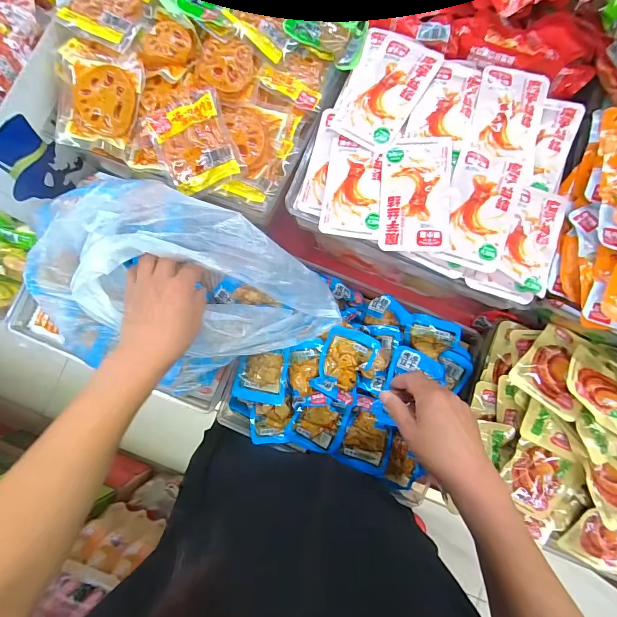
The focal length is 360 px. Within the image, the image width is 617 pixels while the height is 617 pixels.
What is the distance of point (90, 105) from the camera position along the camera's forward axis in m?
0.403

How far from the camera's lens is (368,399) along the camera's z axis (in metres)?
0.488

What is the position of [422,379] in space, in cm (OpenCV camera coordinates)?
(12.2, 7.6, 38.7)

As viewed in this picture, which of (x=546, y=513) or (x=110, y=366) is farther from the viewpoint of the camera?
(x=546, y=513)

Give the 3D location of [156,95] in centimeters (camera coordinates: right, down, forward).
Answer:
(-17.5, -24.5, 41.6)

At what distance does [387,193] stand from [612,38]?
313 millimetres

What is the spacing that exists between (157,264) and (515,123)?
0.418 metres

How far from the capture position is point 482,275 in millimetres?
392

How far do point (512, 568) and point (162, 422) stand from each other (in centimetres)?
128.9

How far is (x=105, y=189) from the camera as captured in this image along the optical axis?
0.412m

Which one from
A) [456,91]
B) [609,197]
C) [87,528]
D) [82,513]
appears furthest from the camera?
[87,528]

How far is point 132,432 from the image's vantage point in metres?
1.323

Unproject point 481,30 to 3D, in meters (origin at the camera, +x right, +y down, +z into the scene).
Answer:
(0.202, -0.323, 0.421)

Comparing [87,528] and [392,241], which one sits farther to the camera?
[87,528]

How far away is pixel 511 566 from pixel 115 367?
0.371 meters

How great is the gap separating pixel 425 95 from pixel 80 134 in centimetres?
39.7

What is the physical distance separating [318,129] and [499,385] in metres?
0.384

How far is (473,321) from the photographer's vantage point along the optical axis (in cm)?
53.5

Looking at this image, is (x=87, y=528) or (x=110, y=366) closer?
(x=110, y=366)

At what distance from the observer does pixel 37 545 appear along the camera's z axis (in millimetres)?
260

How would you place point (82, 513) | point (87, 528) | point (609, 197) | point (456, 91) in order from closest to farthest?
point (82, 513)
point (609, 197)
point (456, 91)
point (87, 528)

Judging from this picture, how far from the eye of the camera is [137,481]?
1173 mm

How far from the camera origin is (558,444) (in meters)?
0.413
